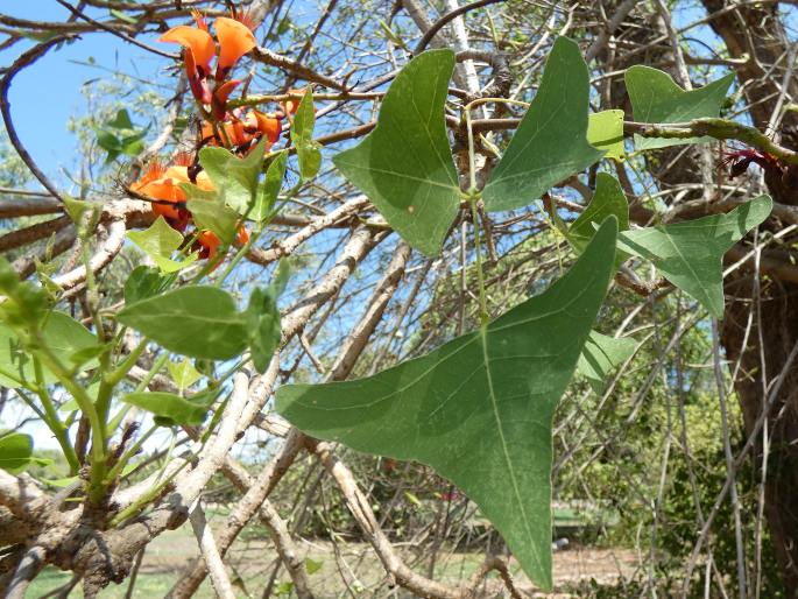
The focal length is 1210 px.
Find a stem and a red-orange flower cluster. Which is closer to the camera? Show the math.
Stem: pixel (479, 263), depth ≈ 36.5 cm
Red-orange flower cluster: pixel (176, 199), depth ≈ 46.5 cm
Compare the depths: 36.5 < 46.5
Closer to the camera: stem
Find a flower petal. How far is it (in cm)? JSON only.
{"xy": [232, 43], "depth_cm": 46.3}
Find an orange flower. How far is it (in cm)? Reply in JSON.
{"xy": [207, 50], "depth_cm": 46.7}
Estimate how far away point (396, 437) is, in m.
0.334
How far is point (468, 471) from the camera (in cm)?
32.2
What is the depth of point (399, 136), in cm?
35.4
